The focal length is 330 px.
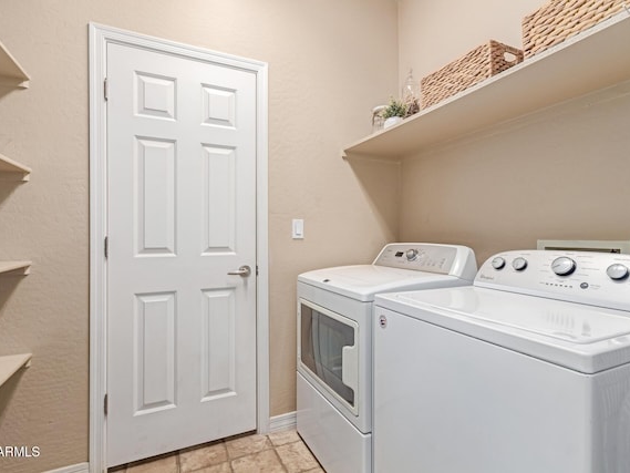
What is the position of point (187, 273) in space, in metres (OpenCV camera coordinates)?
(-0.66, 0.19, 1.71)

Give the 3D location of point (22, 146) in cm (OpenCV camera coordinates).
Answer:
(-127, -39, 143)

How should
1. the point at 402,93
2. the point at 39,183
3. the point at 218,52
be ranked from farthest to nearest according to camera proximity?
the point at 402,93
the point at 218,52
the point at 39,183

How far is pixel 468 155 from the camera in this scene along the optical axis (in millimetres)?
1786

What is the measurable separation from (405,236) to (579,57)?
1.35 meters

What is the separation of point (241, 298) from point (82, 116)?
3.81ft

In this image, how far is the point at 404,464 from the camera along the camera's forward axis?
41.9 inches

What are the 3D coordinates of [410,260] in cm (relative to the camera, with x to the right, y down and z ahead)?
(53, 13, 181)

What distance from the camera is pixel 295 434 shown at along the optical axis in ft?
6.17

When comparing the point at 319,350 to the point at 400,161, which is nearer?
the point at 319,350

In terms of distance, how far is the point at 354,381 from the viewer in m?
1.31

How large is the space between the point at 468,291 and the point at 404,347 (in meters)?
0.40

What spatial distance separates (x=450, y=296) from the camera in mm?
1161

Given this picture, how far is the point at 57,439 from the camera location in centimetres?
149

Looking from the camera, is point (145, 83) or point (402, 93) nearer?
point (145, 83)

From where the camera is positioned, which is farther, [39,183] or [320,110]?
[320,110]

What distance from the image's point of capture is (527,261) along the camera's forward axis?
1.24 meters

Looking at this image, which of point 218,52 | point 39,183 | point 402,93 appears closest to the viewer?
point 39,183

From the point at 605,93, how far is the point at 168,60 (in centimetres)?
193

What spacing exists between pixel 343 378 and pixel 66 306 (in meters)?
1.29

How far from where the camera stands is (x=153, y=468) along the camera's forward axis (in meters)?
1.61

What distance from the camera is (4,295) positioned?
1408 millimetres

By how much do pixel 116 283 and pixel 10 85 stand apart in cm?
95
